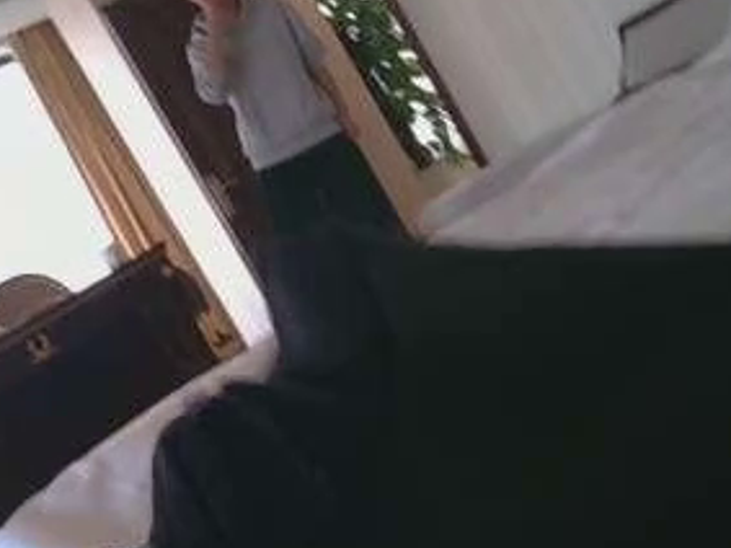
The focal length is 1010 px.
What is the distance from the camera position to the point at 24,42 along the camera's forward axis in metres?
5.297

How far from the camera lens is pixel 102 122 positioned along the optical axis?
17.646 feet

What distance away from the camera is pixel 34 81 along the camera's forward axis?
531.6 centimetres

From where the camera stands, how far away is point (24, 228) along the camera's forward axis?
17.272 feet

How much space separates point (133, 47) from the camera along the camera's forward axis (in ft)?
16.225

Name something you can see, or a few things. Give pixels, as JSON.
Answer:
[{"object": "T-shirt", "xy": [657, 492]}]

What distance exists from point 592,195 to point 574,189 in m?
0.050

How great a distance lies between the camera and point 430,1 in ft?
15.141

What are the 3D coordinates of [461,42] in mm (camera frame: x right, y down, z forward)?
(392, -991, 4591)

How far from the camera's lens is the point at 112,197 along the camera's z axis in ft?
17.887

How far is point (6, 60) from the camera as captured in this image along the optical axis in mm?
5441

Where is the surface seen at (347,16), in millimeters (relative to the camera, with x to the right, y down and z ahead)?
(-122, -1455, 5939)
